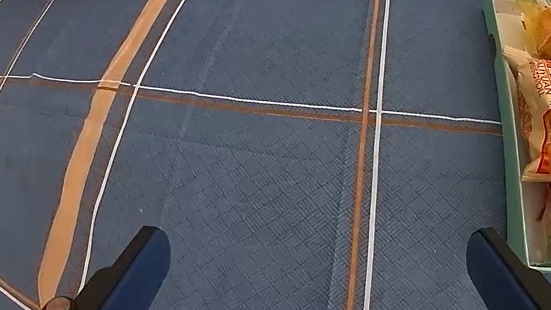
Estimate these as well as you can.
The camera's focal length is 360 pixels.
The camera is 21.6 centimeters above the work surface.
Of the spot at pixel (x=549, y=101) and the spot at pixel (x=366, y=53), the spot at pixel (x=549, y=101) is higher.
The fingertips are 8.5 centimeters off the work surface.
